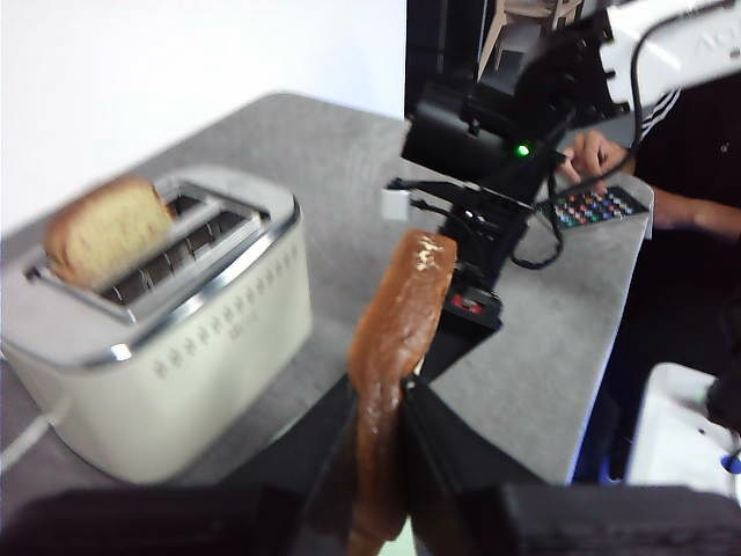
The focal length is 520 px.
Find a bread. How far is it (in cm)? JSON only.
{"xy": [96, 240], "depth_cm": 41.5}
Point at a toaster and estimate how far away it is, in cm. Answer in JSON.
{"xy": [142, 365], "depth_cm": 36.3}
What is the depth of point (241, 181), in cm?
51.3
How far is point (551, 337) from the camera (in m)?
0.604
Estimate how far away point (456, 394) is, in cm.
54.4
